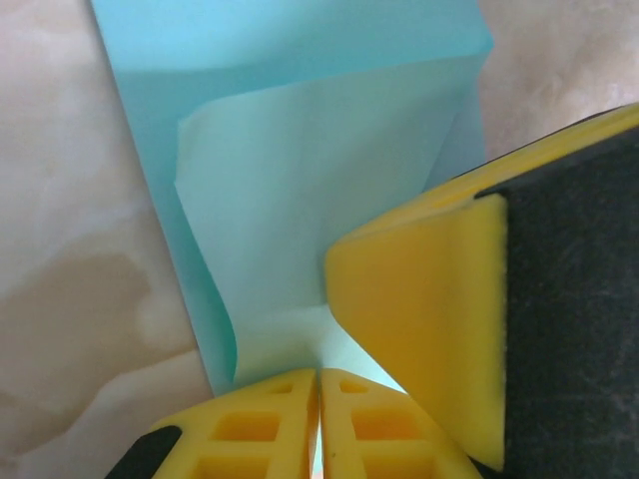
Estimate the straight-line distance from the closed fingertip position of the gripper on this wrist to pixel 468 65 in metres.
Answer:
0.094

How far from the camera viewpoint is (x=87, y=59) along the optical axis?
64 mm

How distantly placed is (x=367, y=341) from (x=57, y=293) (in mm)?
55

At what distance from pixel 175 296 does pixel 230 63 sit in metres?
0.046

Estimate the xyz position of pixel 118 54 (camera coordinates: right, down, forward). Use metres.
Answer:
(-0.033, -0.032, 0.066)

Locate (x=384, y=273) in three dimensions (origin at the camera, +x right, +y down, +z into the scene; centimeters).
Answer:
(1.2, 0.5, 6.4)

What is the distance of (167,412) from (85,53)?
0.067m

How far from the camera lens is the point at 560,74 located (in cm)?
13.3

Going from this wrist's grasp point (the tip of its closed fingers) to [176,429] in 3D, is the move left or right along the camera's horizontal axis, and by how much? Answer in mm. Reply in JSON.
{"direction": "left", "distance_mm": 23}

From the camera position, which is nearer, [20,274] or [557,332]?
[557,332]

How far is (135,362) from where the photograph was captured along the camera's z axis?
73 mm

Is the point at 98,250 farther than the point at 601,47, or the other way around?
the point at 601,47

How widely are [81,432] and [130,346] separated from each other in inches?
0.67

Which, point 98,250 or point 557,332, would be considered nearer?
point 557,332

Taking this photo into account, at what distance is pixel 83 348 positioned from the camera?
0.068 m

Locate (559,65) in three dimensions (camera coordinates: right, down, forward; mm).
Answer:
(84, -61, 132)

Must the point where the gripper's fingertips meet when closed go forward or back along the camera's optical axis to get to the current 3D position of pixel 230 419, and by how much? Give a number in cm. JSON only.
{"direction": "back", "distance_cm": 2.4}

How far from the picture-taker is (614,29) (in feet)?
0.484

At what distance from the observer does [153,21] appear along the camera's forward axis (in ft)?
0.224

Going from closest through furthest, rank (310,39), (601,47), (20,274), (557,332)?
(557,332) < (20,274) < (310,39) < (601,47)

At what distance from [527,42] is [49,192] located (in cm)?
13.7

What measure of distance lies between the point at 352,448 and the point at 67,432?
0.166 feet

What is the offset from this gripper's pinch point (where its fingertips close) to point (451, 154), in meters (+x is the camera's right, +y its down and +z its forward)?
(0.038, -0.059, 0.016)

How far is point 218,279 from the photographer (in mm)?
78

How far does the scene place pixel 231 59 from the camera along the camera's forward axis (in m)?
0.075

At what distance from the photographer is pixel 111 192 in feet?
0.223

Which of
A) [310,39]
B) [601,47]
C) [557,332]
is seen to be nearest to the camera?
[557,332]
